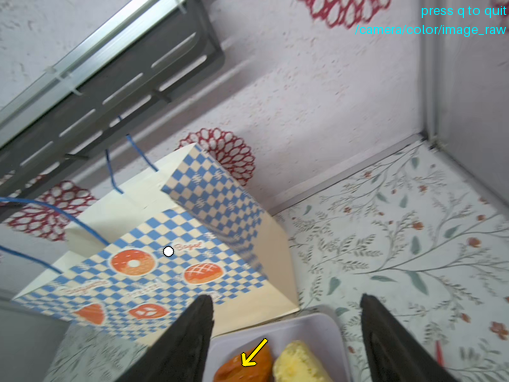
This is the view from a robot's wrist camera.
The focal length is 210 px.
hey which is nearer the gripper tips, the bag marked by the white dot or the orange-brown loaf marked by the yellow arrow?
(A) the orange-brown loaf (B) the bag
B
